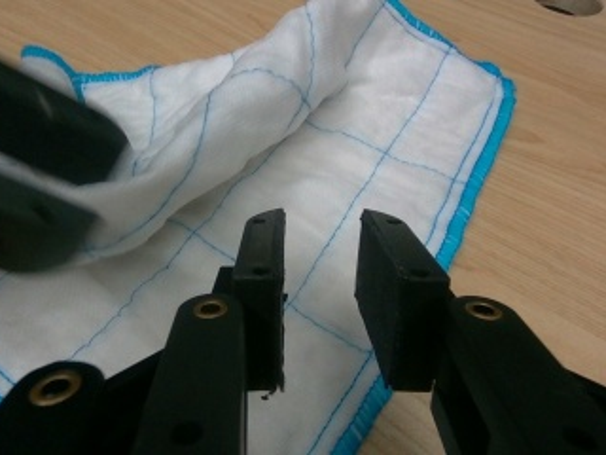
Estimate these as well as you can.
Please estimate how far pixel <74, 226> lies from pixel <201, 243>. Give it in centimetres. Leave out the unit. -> 8.1
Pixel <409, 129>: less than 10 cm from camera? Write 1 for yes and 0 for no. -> 0
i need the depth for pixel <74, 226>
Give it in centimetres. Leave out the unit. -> 8.3
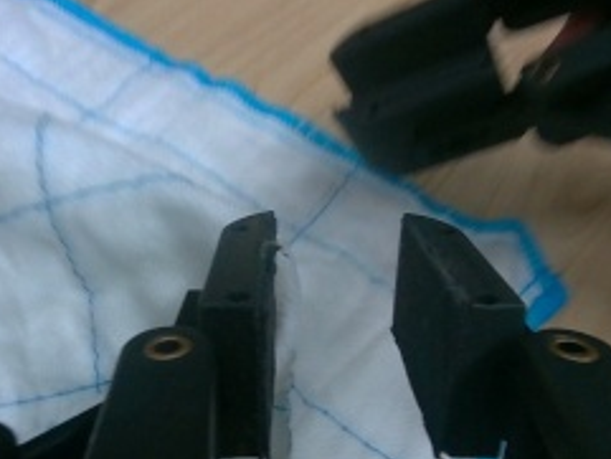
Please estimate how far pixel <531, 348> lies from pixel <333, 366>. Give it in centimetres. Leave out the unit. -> 9.4
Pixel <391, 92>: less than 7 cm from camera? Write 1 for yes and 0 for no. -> 0
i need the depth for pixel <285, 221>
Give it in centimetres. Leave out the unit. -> 18.9
